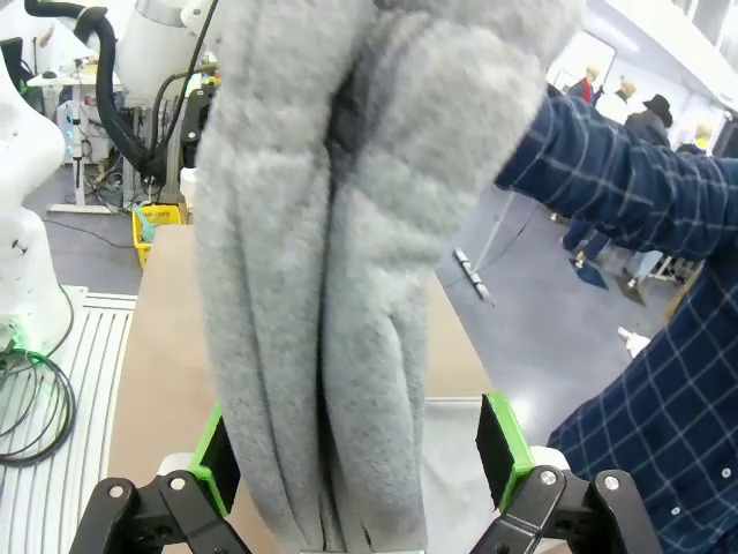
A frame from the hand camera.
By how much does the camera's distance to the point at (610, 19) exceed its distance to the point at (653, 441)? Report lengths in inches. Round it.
120 in
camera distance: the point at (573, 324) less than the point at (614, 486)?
no
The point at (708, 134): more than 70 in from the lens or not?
yes
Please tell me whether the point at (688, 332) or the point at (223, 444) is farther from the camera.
the point at (688, 332)
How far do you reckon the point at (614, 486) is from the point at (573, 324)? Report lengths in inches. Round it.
110 in
